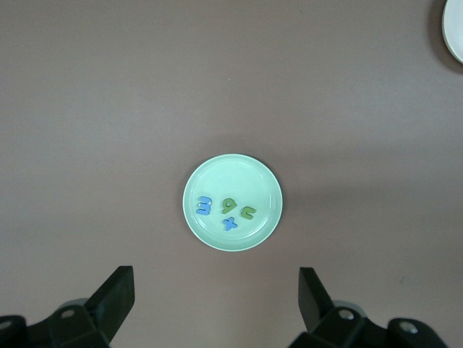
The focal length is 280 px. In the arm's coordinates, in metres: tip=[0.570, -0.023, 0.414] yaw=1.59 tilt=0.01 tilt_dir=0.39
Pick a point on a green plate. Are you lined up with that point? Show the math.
Green plate: pixel (232, 195)
Going straight down, the gripper lands at: (228, 186)
Error right in the image ≈ 0.009 m
Error up in the image ≈ -0.018 m
Image right, in the arm's axes = (cos(yaw), sin(yaw)) = (cos(1.59), sin(1.59)) = (-0.019, 1.000)
Image up, in the arm's axes = (-sin(yaw), cos(yaw)) = (-1.000, -0.019)
Move = error right × image right + error up × image up = 0.009 × (-0.019, 1.000) + (-0.018) × (-1.000, -0.019) = (0.018, 0.009) m
Target = tip + move = (0.570, -0.023) + (0.018, 0.009) = (0.588, -0.014) m
Length of the move = √(0.018² + 0.009²) = 0.02012 m
Lined up (within 0.02 m)? 0.02012 ≥ 0.02, so no
